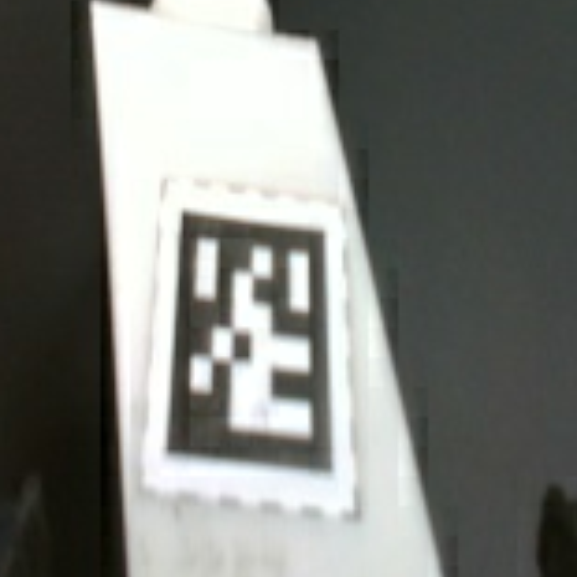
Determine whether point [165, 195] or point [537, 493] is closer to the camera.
point [165, 195]
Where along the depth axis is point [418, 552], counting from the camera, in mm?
68
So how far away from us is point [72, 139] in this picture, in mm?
122
